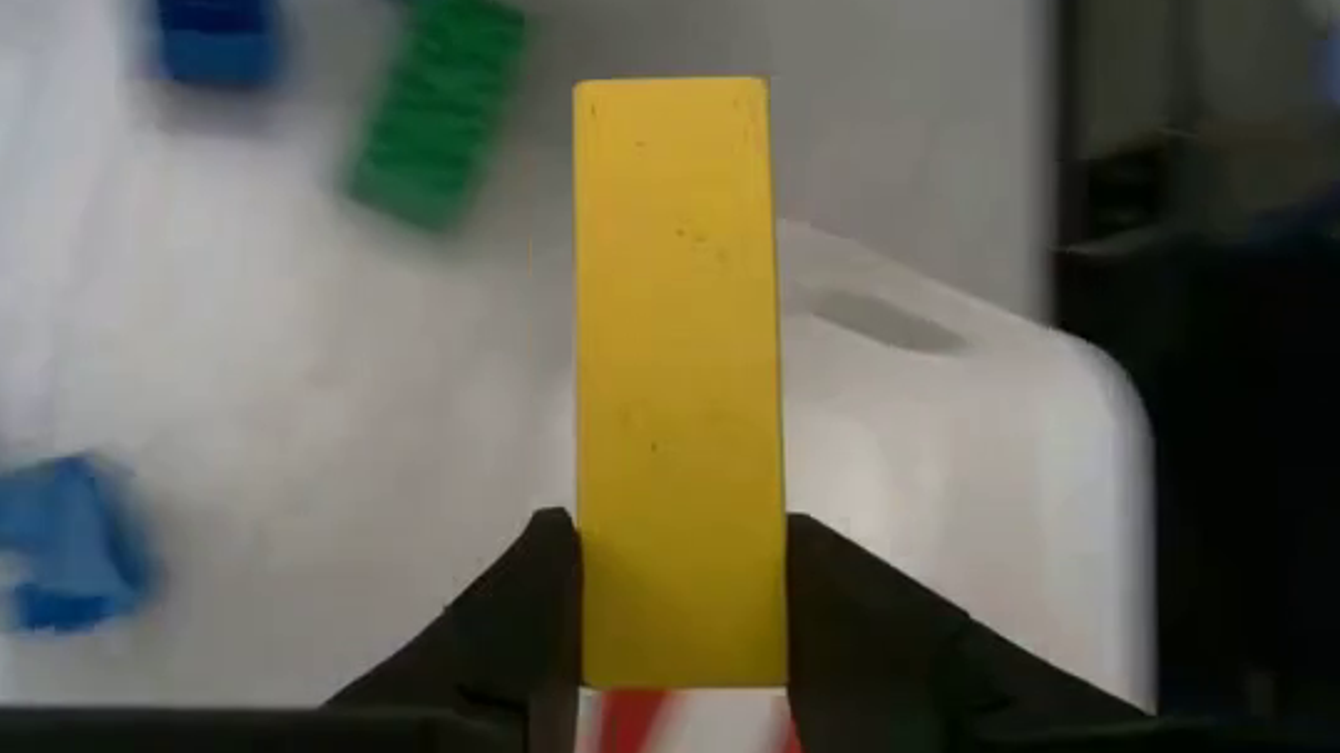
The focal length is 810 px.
(1) Planning a pinch grasp on the long yellow brick: how wide is it? Use a full sentence.
Solution: The long yellow brick measures 0.9 inches across.
(2) Estimate the actual length of the long yellow brick. Use a full sentence.
Solution: The object referred to as the long yellow brick is roughly 2.9 inches long.
